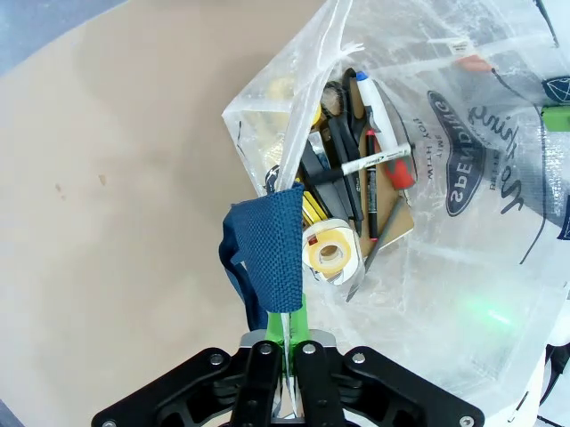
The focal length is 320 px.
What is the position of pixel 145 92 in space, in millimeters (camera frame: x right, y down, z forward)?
(-163, -154, 313)

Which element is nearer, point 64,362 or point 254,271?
point 254,271

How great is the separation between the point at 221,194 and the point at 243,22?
0.211 m

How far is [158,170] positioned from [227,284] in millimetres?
157

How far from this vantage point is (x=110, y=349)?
0.345m

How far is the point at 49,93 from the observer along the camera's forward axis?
275 millimetres

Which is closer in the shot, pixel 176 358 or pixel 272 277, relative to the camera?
pixel 272 277

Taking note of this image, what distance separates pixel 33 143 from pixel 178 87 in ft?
0.619

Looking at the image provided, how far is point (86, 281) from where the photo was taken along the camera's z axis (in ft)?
1.070

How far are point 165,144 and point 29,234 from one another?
7.97 inches

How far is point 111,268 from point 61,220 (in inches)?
3.29

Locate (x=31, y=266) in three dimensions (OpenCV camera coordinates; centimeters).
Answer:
(-31.6, 4.4, 30.0)

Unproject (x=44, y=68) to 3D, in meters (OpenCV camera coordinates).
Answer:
(-0.292, -0.192, 0.266)

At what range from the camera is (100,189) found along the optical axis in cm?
31.6

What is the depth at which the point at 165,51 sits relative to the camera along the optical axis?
1.014 ft

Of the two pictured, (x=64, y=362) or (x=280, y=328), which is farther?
(x=64, y=362)

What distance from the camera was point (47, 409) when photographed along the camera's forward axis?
12.59 inches

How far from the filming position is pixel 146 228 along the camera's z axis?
339 mm

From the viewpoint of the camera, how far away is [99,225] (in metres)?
0.322

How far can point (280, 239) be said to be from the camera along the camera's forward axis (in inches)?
4.51

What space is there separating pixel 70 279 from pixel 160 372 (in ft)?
0.542
